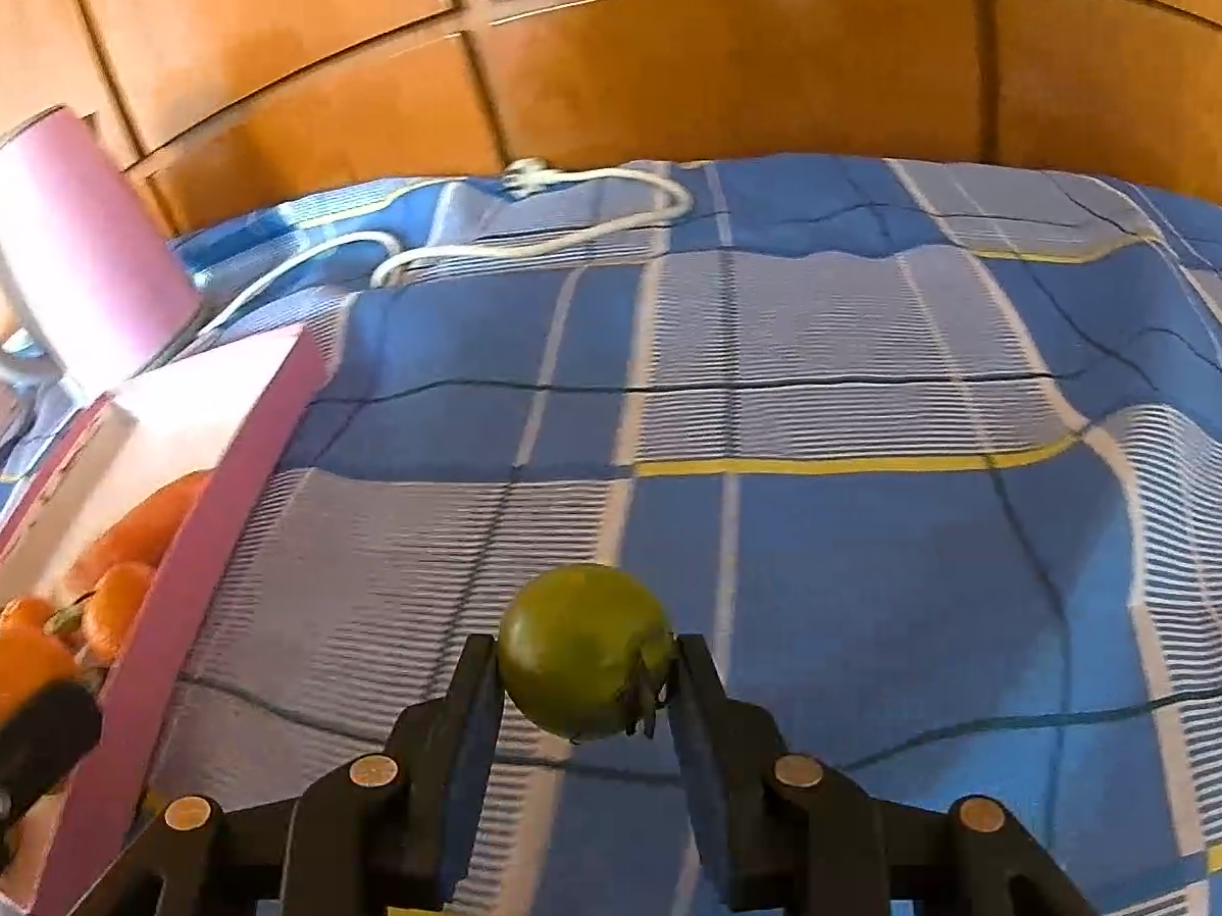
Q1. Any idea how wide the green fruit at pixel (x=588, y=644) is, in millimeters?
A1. Looks like 31 millimeters.

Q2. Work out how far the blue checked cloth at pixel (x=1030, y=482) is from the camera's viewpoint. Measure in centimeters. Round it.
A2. The depth is 17 centimeters.

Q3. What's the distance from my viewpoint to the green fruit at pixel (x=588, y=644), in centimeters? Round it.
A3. The green fruit at pixel (x=588, y=644) sits about 11 centimeters away.

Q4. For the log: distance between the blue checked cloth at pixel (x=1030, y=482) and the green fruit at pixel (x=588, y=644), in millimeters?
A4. The distance is about 165 millimeters.

